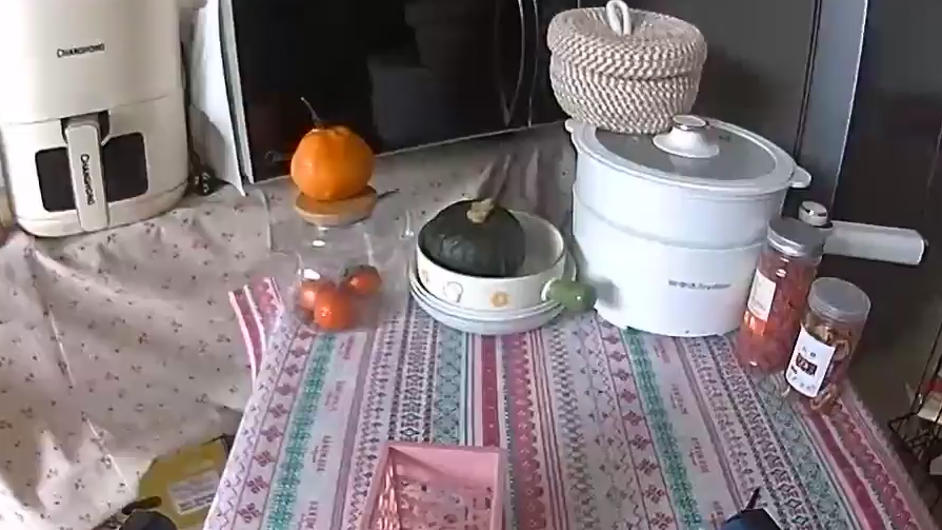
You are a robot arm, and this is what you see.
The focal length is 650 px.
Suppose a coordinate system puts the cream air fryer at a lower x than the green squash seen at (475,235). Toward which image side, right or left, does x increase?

right

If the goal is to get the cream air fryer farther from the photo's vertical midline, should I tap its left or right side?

right

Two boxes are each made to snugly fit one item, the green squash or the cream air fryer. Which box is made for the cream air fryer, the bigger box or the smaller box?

the bigger box

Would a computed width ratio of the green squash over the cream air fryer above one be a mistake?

yes

